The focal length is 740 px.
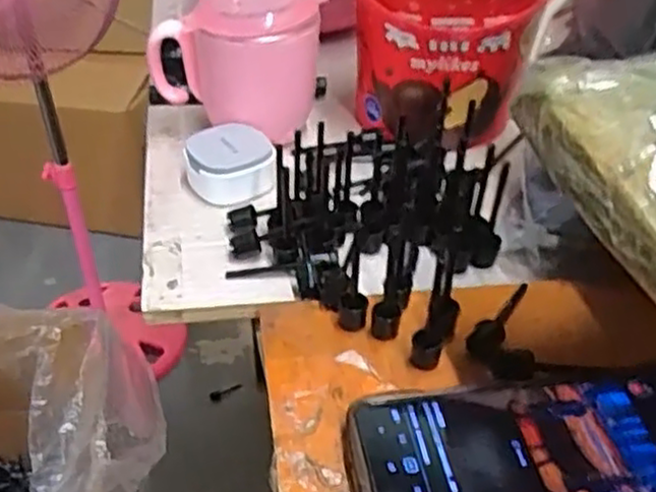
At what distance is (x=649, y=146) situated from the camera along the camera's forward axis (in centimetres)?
26.0

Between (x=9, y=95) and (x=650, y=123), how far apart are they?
1.426m

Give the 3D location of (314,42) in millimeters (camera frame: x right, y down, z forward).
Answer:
(-11, -127, 497)

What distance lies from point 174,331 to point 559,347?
41.60 inches

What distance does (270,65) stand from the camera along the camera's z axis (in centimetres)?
48.5

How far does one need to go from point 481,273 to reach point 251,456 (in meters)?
0.792

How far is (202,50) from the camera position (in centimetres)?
49.5

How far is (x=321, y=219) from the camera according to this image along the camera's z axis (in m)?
0.433

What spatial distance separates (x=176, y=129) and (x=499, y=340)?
11.49 inches

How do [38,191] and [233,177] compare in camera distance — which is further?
[38,191]

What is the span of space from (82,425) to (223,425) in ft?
1.504

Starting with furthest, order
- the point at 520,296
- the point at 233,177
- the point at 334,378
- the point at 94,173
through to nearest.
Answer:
1. the point at 94,173
2. the point at 233,177
3. the point at 520,296
4. the point at 334,378

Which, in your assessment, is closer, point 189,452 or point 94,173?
point 189,452

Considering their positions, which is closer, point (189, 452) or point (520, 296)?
point (520, 296)

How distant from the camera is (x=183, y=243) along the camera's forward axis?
45.0 cm

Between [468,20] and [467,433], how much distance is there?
25.7cm

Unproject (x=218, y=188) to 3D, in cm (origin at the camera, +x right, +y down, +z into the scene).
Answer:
(-7.1, -3.6, 47.5)

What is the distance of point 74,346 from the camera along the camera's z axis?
73.7cm

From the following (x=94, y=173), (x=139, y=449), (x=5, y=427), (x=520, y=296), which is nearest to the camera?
(x=520, y=296)

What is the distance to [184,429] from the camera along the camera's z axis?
121.3cm

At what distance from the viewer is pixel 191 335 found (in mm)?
1381

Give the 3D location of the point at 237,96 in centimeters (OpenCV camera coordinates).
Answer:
(-6.2, -9.9, 51.1)

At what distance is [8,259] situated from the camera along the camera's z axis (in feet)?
5.532
